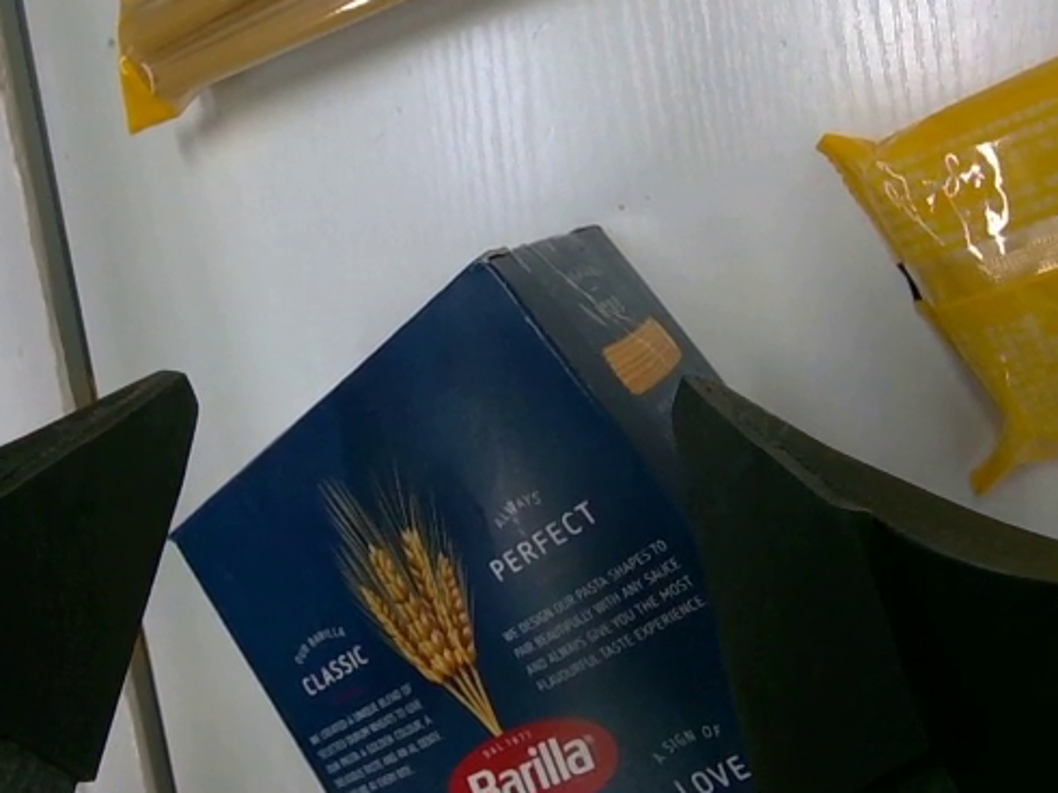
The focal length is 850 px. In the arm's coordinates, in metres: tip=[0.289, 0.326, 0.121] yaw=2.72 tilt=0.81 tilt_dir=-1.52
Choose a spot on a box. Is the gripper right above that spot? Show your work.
Box: pixel (488, 593)
Spot straight below the gripper: (502, 353)
Error right in the picture ≈ -0.004 m
Error up in the picture ≈ -0.055 m
Picture right, in the arm's axes = (cos(yaw), sin(yaw)) = (cos(2.72), sin(2.72)) = (-0.912, 0.409)
Picture up, in the arm's axes = (-sin(yaw), cos(yaw)) = (-0.409, -0.912)
Move = error right * picture right + error up * picture up = -0.004 * (-0.912, 0.409) + (-0.055) * (-0.409, -0.912) = (0.026, 0.049) m
Target = tip + move = (0.289, 0.326) + (0.026, 0.049) = (0.315, 0.375) m
Length of the move = sqrt(0.026^2 + 0.049^2) = 0.055 m
Lined up (within 0.02 m)? 0.055 >= 0.02, so no
